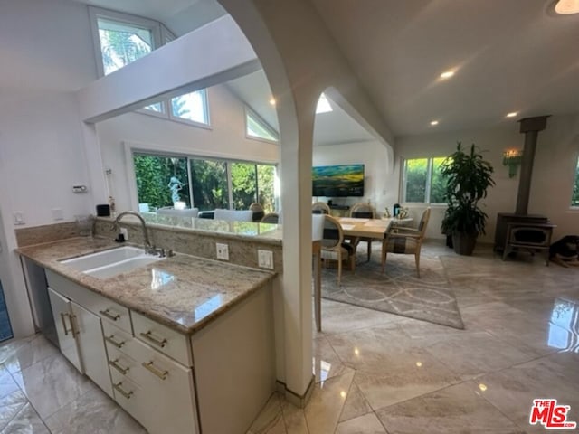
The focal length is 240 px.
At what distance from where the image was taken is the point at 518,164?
460 centimetres

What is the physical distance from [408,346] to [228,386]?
1586mm

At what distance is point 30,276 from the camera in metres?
2.21

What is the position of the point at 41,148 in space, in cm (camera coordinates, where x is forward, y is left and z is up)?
(236, 245, 67)

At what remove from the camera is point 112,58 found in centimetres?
320

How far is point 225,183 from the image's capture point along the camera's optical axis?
212 inches

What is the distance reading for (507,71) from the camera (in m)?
2.64

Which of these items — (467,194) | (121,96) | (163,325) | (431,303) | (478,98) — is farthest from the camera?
(467,194)

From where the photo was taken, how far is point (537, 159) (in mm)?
4430

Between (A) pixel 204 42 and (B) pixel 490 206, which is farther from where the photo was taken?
(B) pixel 490 206

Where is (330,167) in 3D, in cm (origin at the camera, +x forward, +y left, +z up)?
(647, -111, 133)

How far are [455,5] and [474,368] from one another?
258 cm

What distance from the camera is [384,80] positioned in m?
2.68

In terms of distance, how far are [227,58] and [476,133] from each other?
5.50m

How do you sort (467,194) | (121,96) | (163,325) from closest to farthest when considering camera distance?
(163,325)
(121,96)
(467,194)

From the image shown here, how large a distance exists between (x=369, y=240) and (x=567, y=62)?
9.41ft

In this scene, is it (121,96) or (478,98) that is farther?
(478,98)

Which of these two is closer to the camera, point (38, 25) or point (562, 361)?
point (562, 361)

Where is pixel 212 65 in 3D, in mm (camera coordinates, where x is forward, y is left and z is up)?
(1617, 523, 1024)

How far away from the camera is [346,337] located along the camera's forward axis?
7.19 feet

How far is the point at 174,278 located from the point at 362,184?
216 inches

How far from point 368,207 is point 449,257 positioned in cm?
171

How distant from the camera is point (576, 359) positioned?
185 centimetres
